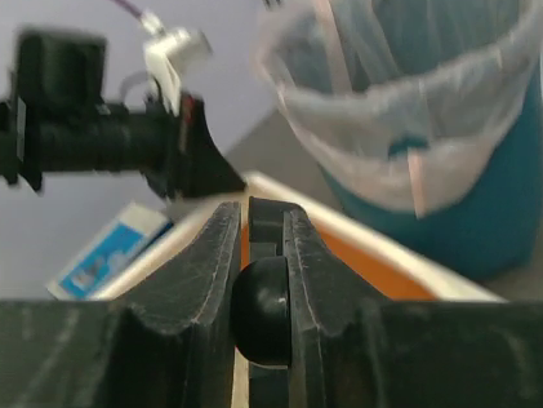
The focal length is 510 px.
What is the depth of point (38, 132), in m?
0.39
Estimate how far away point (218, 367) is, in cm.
8.1
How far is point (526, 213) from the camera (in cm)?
45.4
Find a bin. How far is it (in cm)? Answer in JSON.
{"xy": [422, 178], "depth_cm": 36.6}
